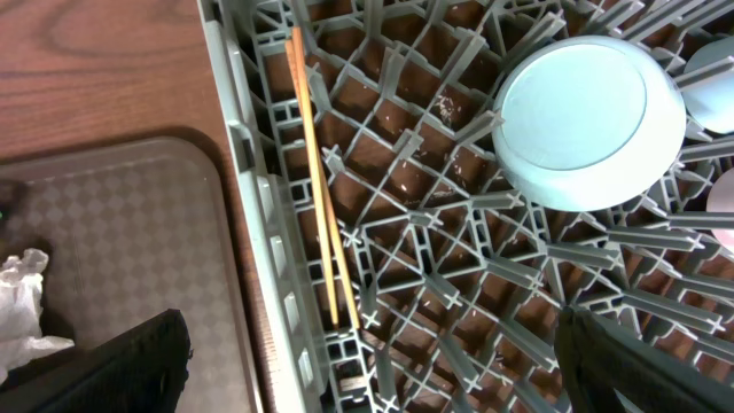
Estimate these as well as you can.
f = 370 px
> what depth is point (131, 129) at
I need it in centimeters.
Approximately 32.3 centimeters.
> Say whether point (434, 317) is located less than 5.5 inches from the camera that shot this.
No.
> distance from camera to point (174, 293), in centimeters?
Approximately 31.8 centimeters.
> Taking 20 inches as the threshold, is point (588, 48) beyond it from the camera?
No.
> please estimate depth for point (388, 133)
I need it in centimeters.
Approximately 32.3 centimeters.
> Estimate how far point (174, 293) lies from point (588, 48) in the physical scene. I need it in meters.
Approximately 0.359 meters.
